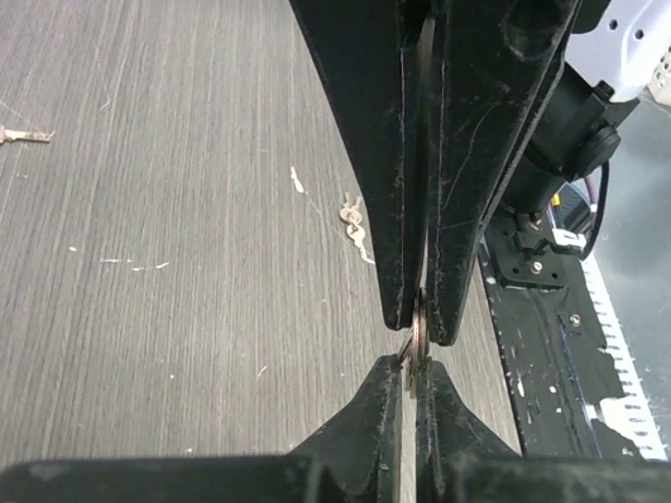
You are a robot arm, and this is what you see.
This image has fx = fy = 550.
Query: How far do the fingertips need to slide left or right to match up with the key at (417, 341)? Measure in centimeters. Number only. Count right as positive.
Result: +0.4
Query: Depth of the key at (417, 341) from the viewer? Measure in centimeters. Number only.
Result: 13.5
